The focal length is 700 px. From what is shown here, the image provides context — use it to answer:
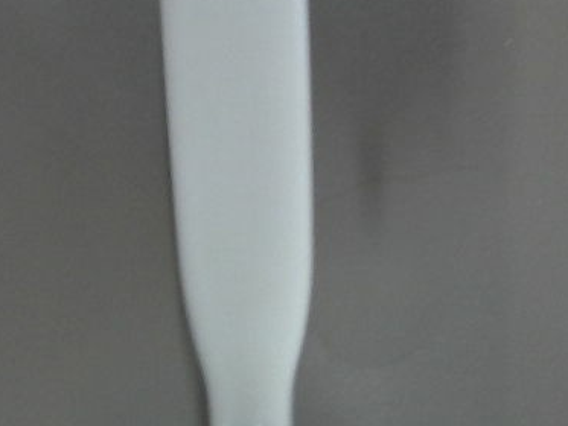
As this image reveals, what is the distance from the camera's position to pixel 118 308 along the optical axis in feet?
0.833

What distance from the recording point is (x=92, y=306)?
0.831 feet

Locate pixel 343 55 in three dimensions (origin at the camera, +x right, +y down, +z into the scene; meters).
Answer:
(0.020, -0.053, 0.238)

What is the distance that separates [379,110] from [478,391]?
11.1 centimetres

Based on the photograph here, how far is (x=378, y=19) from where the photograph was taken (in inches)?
9.29

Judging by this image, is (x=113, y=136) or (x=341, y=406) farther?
(x=341, y=406)

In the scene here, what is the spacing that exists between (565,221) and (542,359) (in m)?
0.052

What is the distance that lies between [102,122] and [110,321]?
7.3 centimetres

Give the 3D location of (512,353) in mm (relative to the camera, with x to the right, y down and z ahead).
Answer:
(83, 51, 264)

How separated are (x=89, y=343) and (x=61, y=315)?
0.014 meters

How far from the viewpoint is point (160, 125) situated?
241mm

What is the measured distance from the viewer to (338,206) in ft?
0.818

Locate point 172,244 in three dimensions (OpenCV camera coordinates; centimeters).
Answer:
(-4.0, 1.1, 25.0)

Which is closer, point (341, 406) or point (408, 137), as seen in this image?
point (408, 137)

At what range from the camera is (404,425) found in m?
0.268

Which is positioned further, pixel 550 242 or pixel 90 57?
pixel 550 242

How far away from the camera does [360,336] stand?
0.260 metres

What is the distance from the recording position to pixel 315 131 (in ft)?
0.798

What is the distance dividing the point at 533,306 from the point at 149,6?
6.75 inches

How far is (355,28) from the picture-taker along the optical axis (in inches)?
9.30

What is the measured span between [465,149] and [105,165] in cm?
12.5
